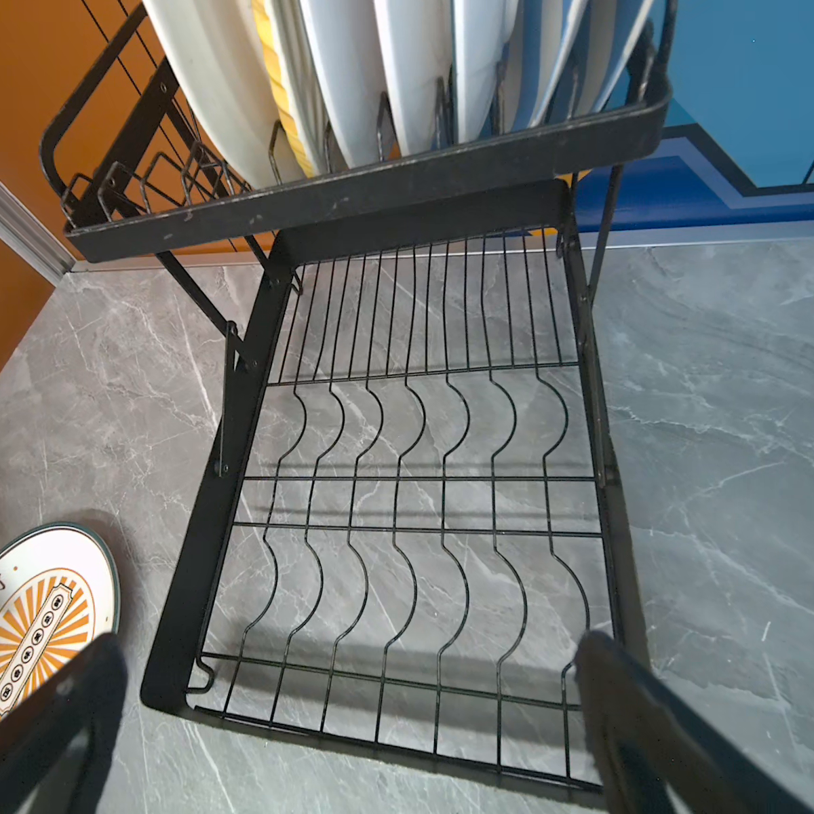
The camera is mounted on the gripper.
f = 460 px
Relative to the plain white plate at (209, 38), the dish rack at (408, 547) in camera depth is farther.
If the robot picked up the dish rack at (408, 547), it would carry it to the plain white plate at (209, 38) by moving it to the left in the frame.
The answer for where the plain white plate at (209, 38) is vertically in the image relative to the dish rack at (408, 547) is up.
